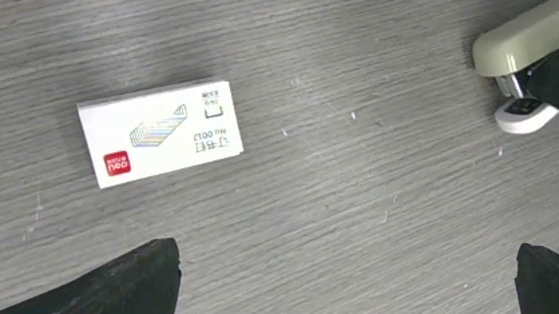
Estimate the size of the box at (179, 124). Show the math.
Actual size ≈ 5.5 cm
Opposite edges: (89, 146), (235, 112)
Size in the image = √((235 − 89)² + (146 − 112)²) = 150 px
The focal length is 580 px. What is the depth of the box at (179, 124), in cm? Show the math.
Depth = focal length × actual size ÷ size in the image = 580 × 5.5 ÷ 150 = 21.3 cm
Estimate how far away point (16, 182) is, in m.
0.212
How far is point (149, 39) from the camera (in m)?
0.223
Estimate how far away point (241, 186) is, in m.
0.254
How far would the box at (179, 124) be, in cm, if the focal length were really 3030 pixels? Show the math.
Depth = focal length × actual size ÷ size in the image = 3030 × 5.5 ÷ 150 = 111.1 cm
